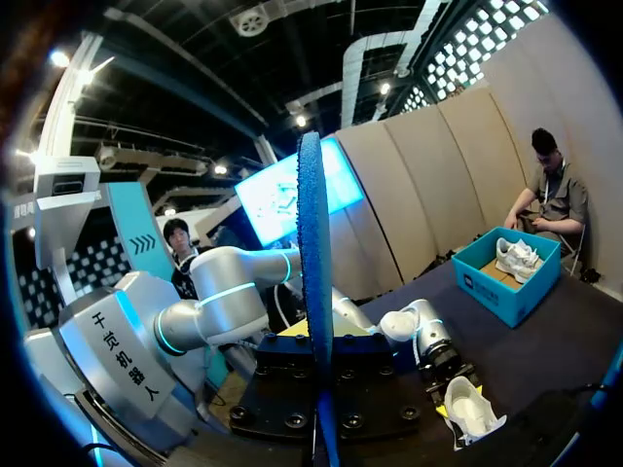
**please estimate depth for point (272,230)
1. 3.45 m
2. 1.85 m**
2

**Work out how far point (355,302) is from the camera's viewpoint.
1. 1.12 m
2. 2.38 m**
2

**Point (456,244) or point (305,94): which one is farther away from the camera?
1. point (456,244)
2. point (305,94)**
2

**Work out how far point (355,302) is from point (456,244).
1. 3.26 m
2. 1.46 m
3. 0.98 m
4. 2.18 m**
2

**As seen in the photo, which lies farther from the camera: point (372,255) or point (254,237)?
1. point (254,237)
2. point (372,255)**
1

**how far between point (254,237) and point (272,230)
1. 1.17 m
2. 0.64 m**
2

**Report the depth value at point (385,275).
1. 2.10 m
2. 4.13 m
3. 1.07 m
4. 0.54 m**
1

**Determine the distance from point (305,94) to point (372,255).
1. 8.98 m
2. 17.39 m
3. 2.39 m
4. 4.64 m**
4

